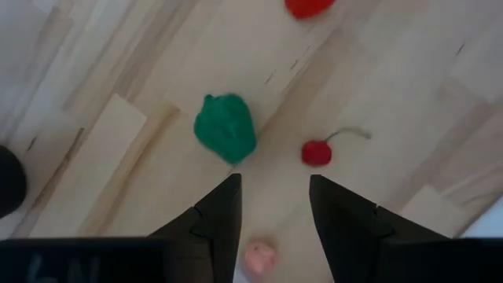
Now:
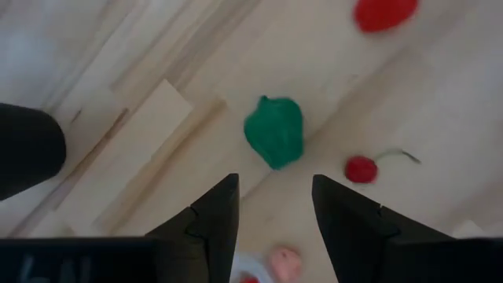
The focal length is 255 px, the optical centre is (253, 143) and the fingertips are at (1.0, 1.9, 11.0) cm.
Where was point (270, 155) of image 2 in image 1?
[225, 152]
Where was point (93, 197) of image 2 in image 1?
[63, 221]
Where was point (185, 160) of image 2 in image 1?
[148, 170]
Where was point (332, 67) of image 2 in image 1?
[273, 57]
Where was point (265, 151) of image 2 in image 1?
[219, 149]
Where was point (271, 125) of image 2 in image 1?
[219, 122]
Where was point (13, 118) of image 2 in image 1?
out of view
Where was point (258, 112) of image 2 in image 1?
[204, 111]
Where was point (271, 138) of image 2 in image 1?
[222, 135]
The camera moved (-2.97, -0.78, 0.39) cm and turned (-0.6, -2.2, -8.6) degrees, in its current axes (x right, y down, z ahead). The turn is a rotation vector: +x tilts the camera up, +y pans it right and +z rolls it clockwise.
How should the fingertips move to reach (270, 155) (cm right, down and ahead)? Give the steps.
In image 1: (225, 152)
Lens distortion: small
Without the rotation = (225, 152) rotated by (0.6, 2.2, 8.6) degrees = (234, 146)
Parallax in x = 234 − 270 = -36 px
Pixels from centre = 234 − 253 = -19 px
Depth = (focal length × move right − pixels from centre × move ahead) / parallax = (255 × (-2.97) − (-19) × 0.39) / (-36) = (-757.35 − (-7.41)) / (-36) = -749.94 / (-36) = 20.8 cm
Right of the camera = (x − centre x) × depth / focal length = (270 − 253) × 20.8 / 255 = 1.4 cm
Down from the camera = (y − centre y) × depth / focal length = (155 − 143) × 20.8 / 255 = 1.0 cm
From the fingertips = (right, down, depth) − fingertips = (1.4, 1.0, 20.8) − (1.0, 1.9, 11.0) = (0.4, -0.9, 9.8) cm
Between the fingers? no
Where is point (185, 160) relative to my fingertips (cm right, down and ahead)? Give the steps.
In image 1: (148, 170)
Lens distortion: small
Without the rotation = (148, 170) rotated by (0.6, 2.2, 8.6) degrees = (157, 152)
Parallax in x = 157 − 185 = -28 px
Pixels from centre = 157 − 253 = -96 px
Depth = (focal length × move right − pixels from centre × move ahead) / parallax = (255 × (-2.97) − (-96) × 0.39) / (-28) = (-757.35 − (-37.44)) / (-28) = -719.91 / (-28) = 25.7 cm
Right of the camera = (x − centre x) × depth / focal length = (185 − 253) × 25.7 / 255 = -6.9 cm
Down from the camera = (y − centre y) × depth / focal length = (160 − 143) × 25.7 / 255 = 1.7 cm
From the fingertips = (right, down, depth) − fingertips = (-6.9, 1.7, 25.7) − (1.0, 1.9, 11.0) = (-7.9, -0.2, 14.7) cm
Between the fingers? no
